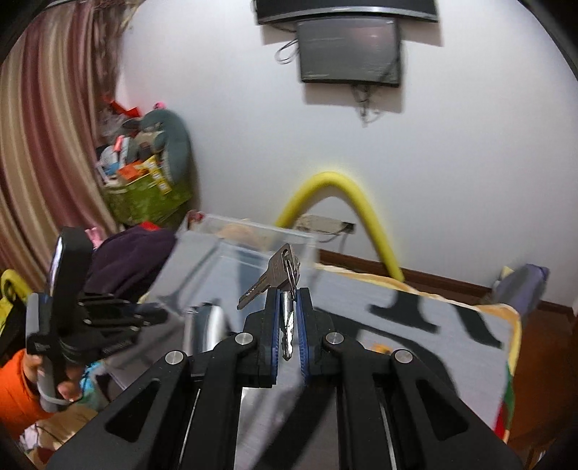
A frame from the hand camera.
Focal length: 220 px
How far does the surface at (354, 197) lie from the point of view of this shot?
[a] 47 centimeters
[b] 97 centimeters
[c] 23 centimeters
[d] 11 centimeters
[b] 97 centimeters
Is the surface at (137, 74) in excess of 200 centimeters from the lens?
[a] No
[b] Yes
[a] No
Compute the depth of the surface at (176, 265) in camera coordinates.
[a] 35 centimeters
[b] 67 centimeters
[a] 35 centimeters
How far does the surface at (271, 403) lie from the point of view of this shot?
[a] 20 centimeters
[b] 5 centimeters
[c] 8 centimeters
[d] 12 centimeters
[a] 20 centimeters
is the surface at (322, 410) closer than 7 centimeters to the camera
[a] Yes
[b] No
[b] No
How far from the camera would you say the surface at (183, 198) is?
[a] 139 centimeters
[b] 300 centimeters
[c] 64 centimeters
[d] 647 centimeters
[a] 139 centimeters
